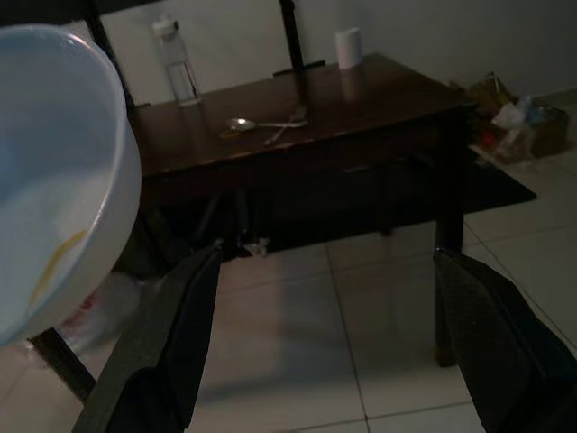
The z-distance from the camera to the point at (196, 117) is 883 mm.
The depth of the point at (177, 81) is 1014 mm.
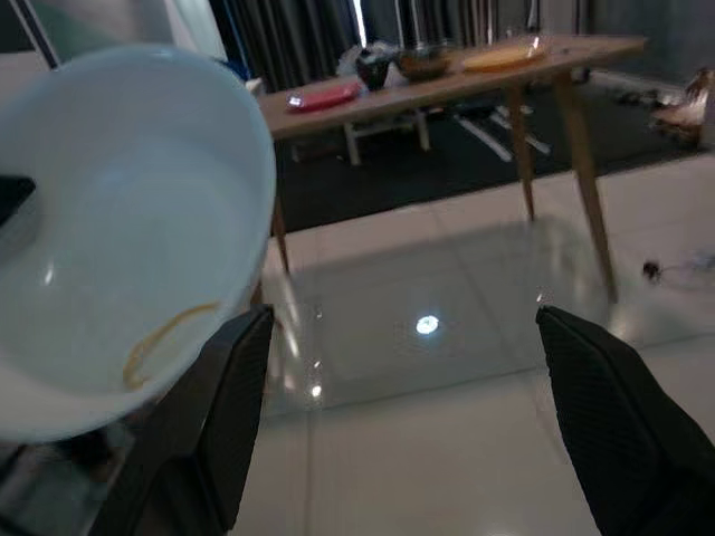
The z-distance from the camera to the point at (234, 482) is 79 mm.
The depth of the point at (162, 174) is 228 mm.
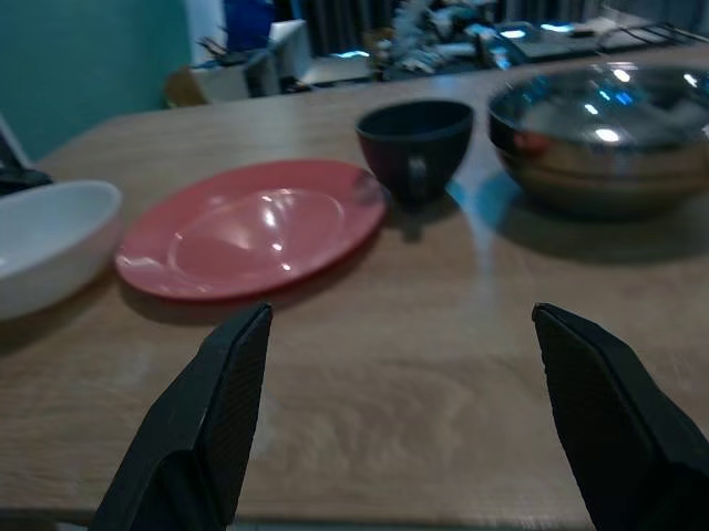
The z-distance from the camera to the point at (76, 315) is 311 mm.
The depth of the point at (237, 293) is 277 mm.
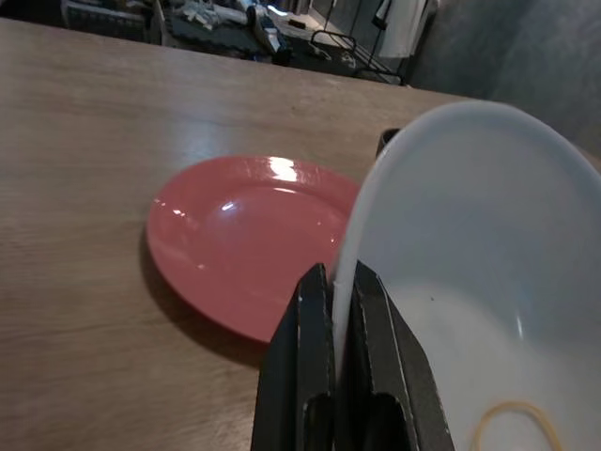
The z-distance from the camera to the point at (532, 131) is 129 mm.
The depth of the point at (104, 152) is 306 mm.
